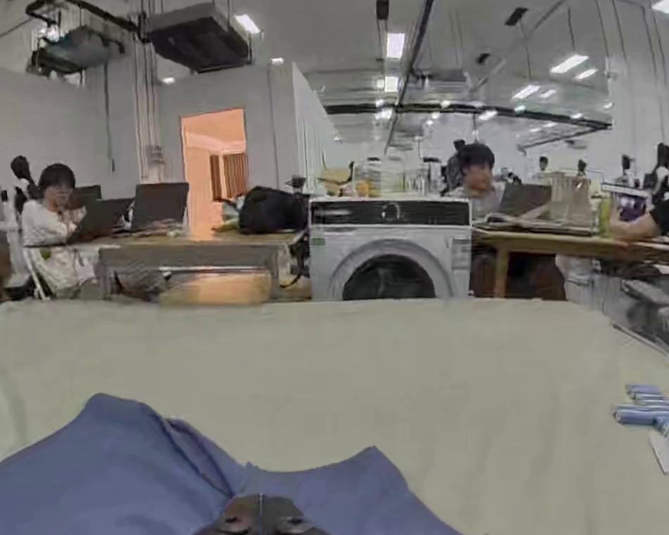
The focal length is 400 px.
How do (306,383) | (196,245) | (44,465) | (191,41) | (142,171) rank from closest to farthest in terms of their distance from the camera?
(44,465) < (306,383) < (196,245) < (191,41) < (142,171)

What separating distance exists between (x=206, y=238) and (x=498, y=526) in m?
1.217

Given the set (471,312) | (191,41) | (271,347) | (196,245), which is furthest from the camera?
(191,41)

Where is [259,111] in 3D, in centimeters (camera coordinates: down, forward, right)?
(-256.4, 613.7, -113.0)

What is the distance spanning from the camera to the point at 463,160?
2.301m

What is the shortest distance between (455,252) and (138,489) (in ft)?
4.232

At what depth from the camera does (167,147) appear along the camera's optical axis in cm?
617.4

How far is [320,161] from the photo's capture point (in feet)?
25.161

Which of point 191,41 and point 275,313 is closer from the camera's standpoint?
point 275,313

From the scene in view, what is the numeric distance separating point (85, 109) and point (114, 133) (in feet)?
2.086

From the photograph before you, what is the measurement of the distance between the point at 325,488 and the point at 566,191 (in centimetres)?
145.8

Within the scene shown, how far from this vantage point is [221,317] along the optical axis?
985 millimetres

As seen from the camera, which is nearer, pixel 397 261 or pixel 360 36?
pixel 397 261

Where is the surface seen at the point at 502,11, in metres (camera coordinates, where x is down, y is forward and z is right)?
(-5.474, 7.105, 3.767)

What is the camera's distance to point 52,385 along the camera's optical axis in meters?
0.548

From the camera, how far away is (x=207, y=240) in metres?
1.267

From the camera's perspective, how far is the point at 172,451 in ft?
1.293

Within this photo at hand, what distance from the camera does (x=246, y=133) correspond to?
619.0cm

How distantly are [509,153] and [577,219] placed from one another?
7705mm

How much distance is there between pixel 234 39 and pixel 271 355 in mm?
6071

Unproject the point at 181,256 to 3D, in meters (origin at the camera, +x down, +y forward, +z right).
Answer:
(-0.048, 1.337, -0.533)

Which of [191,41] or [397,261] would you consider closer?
[397,261]

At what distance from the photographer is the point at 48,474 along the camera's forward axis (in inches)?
12.77
